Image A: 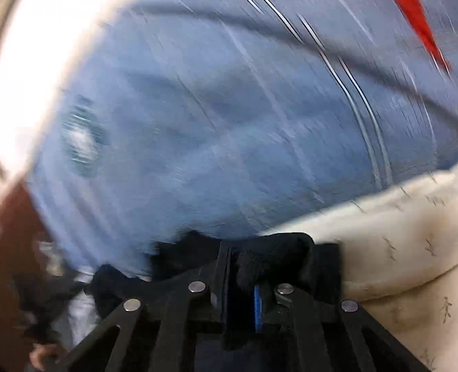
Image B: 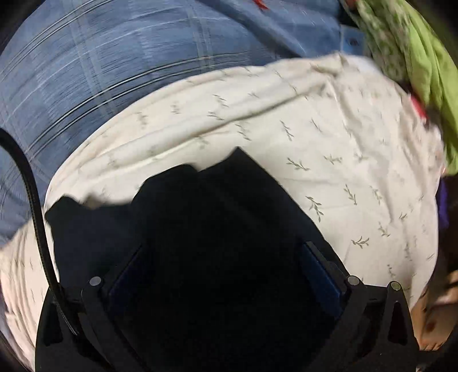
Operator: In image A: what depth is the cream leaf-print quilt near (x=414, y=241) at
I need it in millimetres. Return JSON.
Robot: {"result_mm": 137}
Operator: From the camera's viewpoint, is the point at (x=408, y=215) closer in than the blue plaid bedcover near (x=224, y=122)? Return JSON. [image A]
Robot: {"result": true}
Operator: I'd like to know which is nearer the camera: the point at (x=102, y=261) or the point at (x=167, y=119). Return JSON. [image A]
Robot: {"result": "point at (x=167, y=119)"}
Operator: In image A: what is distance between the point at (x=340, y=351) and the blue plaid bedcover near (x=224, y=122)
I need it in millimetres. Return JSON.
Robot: {"result_mm": 232}
